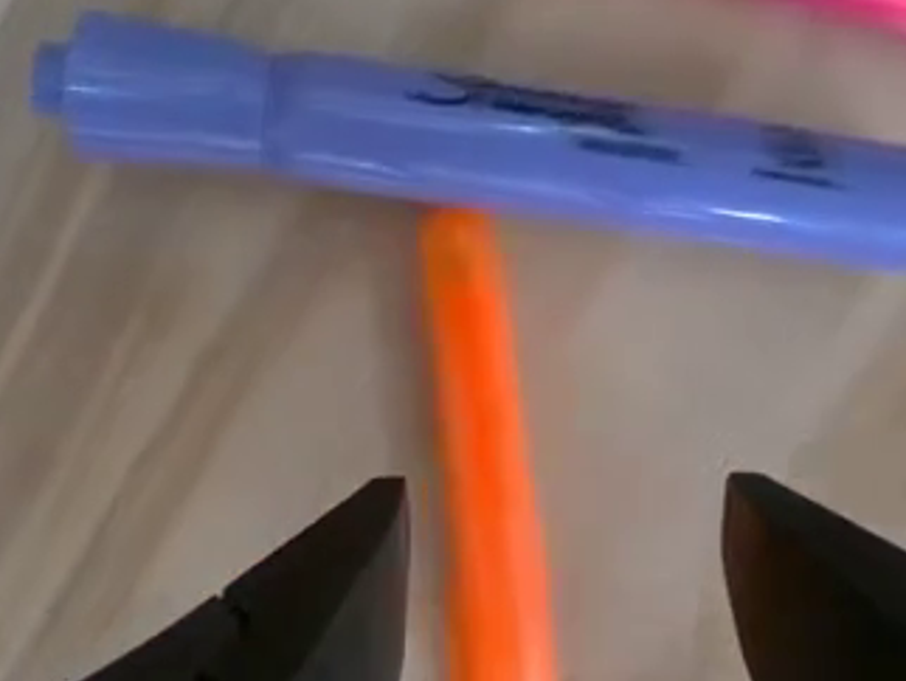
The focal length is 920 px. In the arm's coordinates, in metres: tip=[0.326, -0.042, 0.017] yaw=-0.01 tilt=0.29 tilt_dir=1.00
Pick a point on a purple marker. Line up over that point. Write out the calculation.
Purple marker: pixel (502, 142)
Spot straight below the gripper: (541, 470)
Offset right in the image ≈ -0.007 m
Offset up in the image ≈ 0.044 m
Image right, in the arm's axes = (cos(yaw), sin(yaw)) = (cos(-0.01), sin(-0.01)) = (1.000, -0.010)
Image up, in the arm's axes = (-sin(yaw), cos(yaw)) = (0.010, 1.000)
Move = offset right · image right + offset up · image up = -0.007 · (1.000, -0.010) + 0.044 · (0.010, 1.000) = (-0.007, 0.044) m
Target = tip + move = (0.326, -0.042) + (-0.007, 0.044) = (0.319, 0.002) m
Length of the move = √((-0.007)² + 0.044²) = 0.045 m
Already lined up (within 0.02 m)? 0.045 ≥ 0.02, so no
